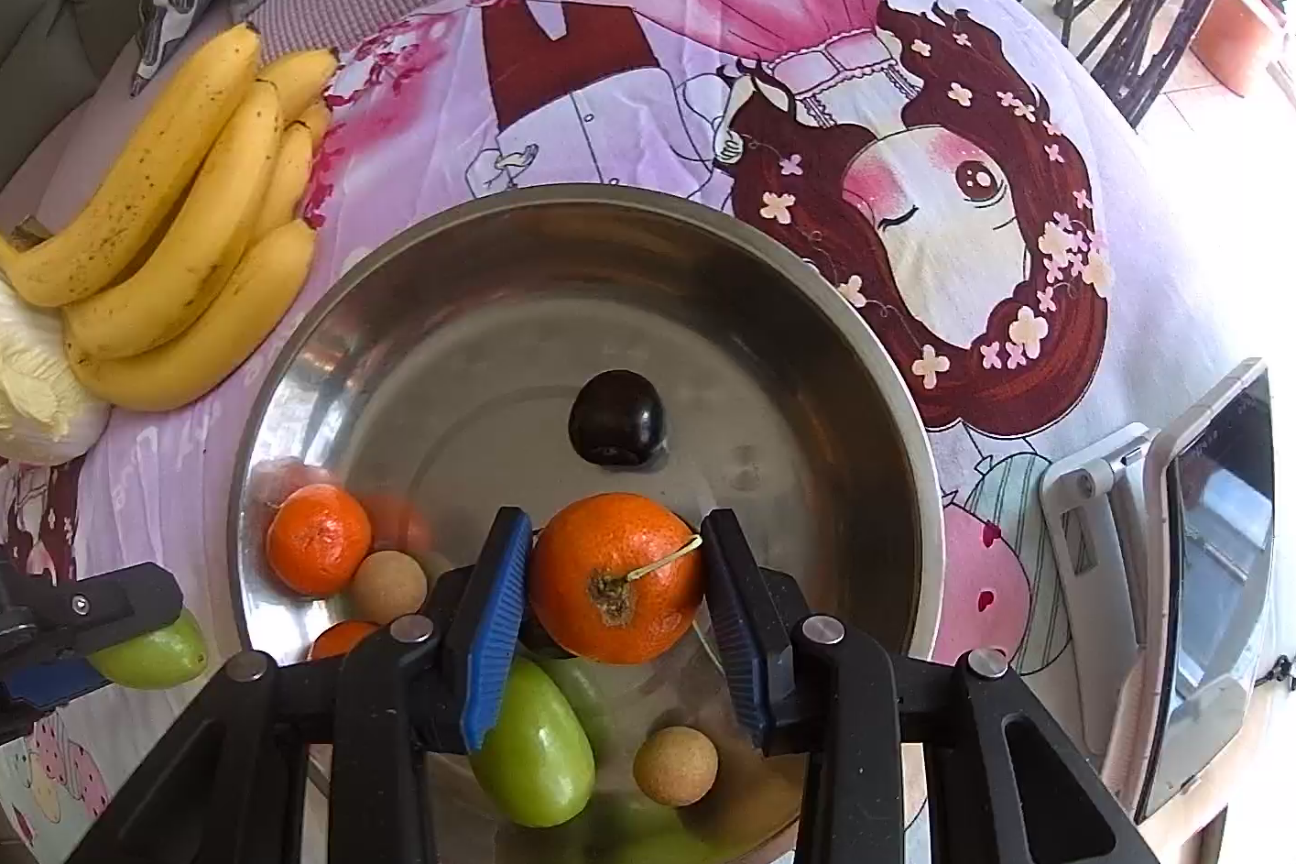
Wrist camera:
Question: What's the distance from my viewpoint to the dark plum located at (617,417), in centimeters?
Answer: 16.2 centimeters

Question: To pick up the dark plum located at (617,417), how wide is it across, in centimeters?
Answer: 2.9 centimeters

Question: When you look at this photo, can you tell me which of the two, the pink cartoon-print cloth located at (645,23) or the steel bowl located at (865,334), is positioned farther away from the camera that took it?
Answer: the pink cartoon-print cloth

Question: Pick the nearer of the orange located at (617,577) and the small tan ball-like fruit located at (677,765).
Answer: the orange

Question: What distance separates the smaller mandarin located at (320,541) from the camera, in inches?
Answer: 6.3 inches

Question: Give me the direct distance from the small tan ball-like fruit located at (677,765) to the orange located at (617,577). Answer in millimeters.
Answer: 80 millimeters

